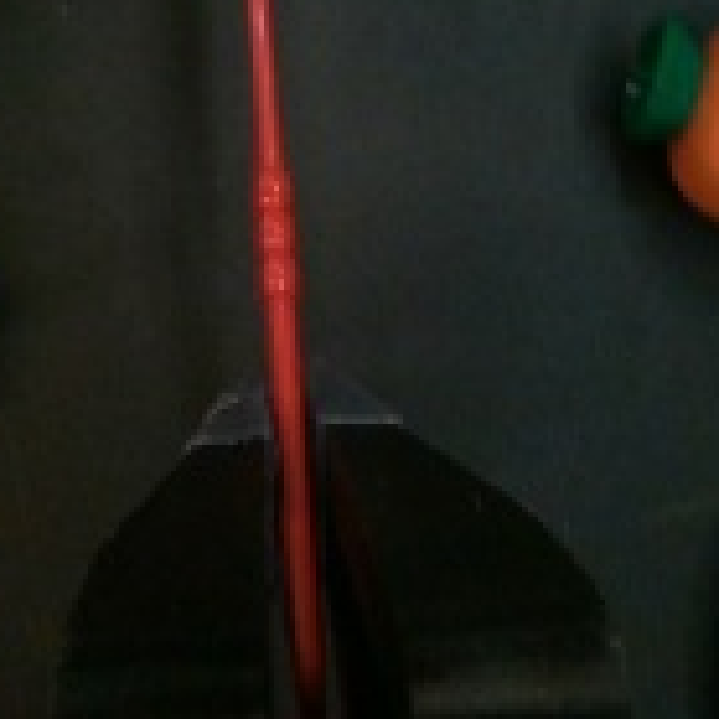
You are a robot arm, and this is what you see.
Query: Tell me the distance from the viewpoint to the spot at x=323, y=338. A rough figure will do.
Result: approximately 19 centimetres
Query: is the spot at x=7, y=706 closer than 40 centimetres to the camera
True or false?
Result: true
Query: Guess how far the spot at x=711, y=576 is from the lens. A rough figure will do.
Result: approximately 20 centimetres
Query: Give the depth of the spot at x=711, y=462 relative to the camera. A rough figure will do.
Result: approximately 20 centimetres
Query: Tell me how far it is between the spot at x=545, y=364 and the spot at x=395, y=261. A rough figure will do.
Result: approximately 4 centimetres
